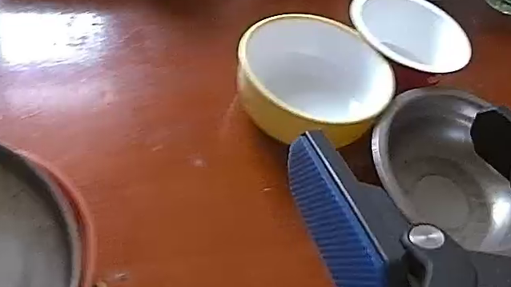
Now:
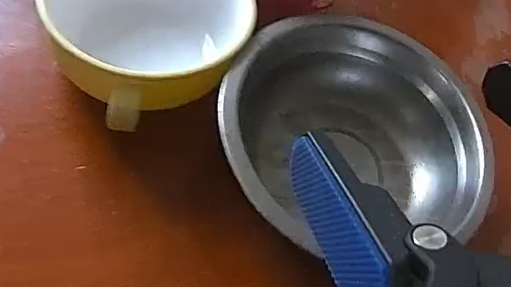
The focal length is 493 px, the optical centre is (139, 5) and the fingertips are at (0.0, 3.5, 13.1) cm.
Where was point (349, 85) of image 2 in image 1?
[452, 142]
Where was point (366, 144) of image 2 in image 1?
[461, 187]
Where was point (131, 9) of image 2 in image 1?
[299, 74]
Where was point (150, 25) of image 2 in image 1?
[313, 87]
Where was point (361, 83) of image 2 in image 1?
[461, 142]
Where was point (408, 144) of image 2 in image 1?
[490, 188]
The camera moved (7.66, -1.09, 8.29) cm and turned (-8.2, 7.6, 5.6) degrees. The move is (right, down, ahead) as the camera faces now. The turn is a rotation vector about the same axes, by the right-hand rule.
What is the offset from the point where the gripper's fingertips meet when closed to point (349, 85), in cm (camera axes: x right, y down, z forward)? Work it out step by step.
Same point in image 1: (452, 142)
Lens distortion: too large to triangulate
Estimated depth: about 25.6 cm
Right of the camera: about 11.8 cm
Down from the camera: about 4.4 cm
Offset = (right, down, depth) - fingertips = (11.8, 4.4, 25.6) - (0.0, 3.5, 13.1) = (11.8, 0.9, 12.5) cm
Between the fingers? no
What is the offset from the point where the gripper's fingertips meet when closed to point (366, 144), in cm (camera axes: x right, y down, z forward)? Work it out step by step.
Same point in image 1: (461, 187)
Lens distortion: too large to triangulate
Estimated depth: about 24.4 cm
Right of the camera: about 12.5 cm
Down from the camera: about 7.7 cm
Offset = (right, down, depth) - fingertips = (12.5, 7.7, 24.4) - (0.0, 3.5, 13.1) = (12.5, 4.2, 11.3) cm
Between the fingers? no
